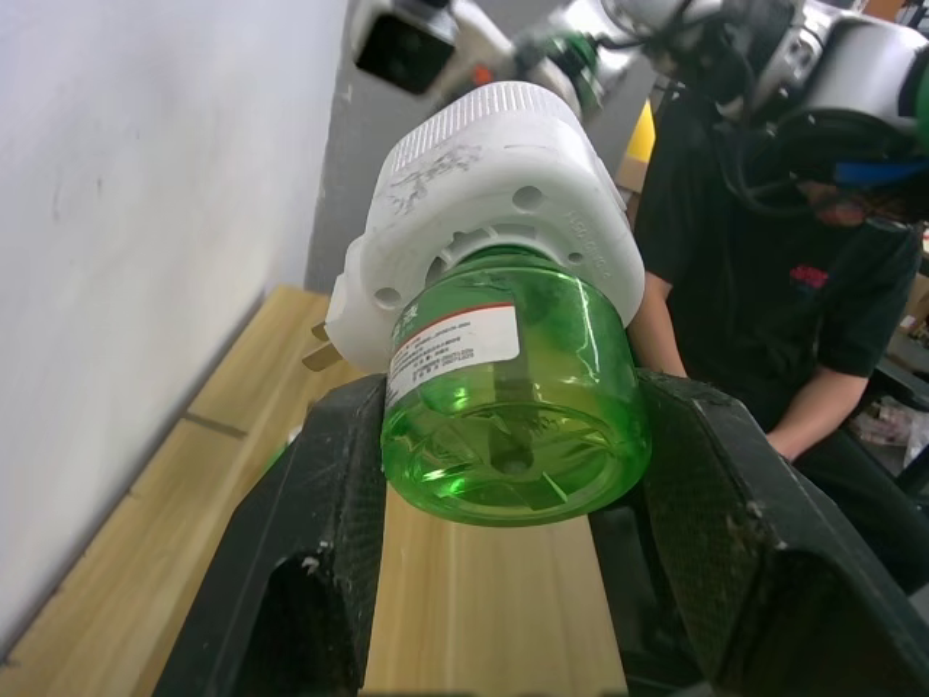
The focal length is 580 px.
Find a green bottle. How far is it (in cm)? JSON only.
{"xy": [514, 417], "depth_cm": 7.8}
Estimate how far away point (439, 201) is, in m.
0.10
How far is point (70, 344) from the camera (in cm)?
25.5
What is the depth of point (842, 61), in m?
0.26
